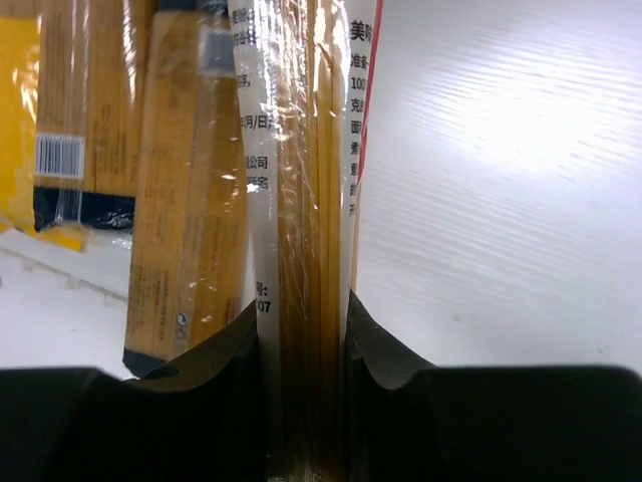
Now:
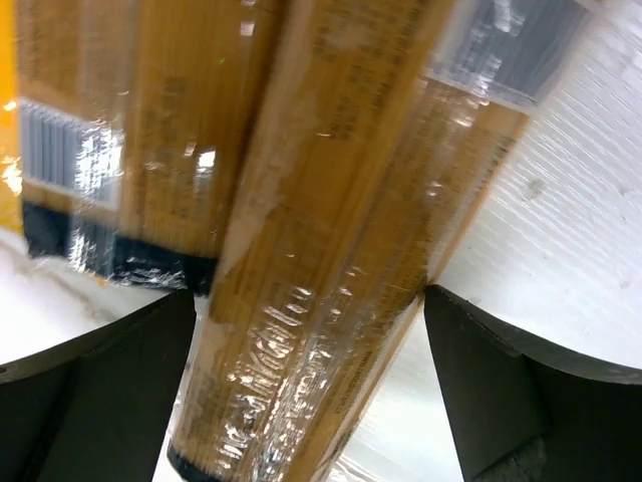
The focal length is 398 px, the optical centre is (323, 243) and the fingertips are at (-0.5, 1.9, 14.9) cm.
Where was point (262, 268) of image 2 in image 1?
[154, 181]
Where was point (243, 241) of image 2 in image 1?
[144, 172]
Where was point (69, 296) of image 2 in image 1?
[58, 276]
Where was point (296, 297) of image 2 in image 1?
[172, 191]
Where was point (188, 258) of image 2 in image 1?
[121, 198]
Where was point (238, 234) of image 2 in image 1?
[142, 170]
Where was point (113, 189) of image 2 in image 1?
[80, 166]
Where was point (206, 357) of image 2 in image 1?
[135, 254]
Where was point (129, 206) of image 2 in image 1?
[89, 173]
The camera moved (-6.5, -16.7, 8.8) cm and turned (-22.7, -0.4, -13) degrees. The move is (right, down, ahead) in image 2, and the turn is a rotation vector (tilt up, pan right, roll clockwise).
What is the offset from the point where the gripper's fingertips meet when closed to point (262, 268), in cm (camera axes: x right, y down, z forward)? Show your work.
Same point in image 1: (154, 181)
Lens distortion: small
Corrected for the turn = (154, 181) rotated by (22.7, 0.4, 13) degrees = (168, -46)
Parallax in y = -46 - 268 = -314 px
Pixels from centre = -46 - 243 = -289 px
Depth = (focal length * move down - pixels from centre * move ahead) / parallax = (398 * (-16.7) - (-289) * 8.8) / (-314) = (-6646.6 - (-2543.2)) / (-314) = -4103.4 / (-314) = 13.1 cm
Right of the camera = (x - centre x) * depth / focal length = (262 - 323) * 13.1 / 398 = -2.0 cm
Down from the camera = (y - centre y) * depth / focal length = (268 - 243) * 13.1 / 398 = 0.8 cm
Offset = (right, down, depth) - fingertips = (-2.0, 0.8, 13.1) - (-0.5, 1.9, 14.9) = (-1.5, -1.1, -1.8) cm
Is that point where the fingertips would close? no
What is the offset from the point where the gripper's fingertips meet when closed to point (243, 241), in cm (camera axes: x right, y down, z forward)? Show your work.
Same point in image 1: (144, 172)
Lens distortion: small
Corrected for the turn = (144, 172) rotated by (22.7, 0.4, 13) degrees = (157, -62)
Parallax in y = -62 - 241 = -303 px
Pixels from centre = -62 - 243 = -305 px
Depth = (focal length * move down - pixels from centre * move ahead) / parallax = (398 * (-16.7) - (-305) * 8.8) / (-303) = (-6646.6 - (-2684)) / (-303) = -3962.6 / (-303) = 13.1 cm
Right of the camera = (x - centre x) * depth / focal length = (243 - 323) * 13.1 / 398 = -2.6 cm
Down from the camera = (y - centre y) * depth / focal length = (241 - 243) * 13.1 / 398 = -0.1 cm
Offset = (right, down, depth) - fingertips = (-2.6, -0.1, 13.1) - (-0.5, 1.9, 14.9) = (-2.1, -2.0, -1.8) cm
Is that point where the fingertips would close? no
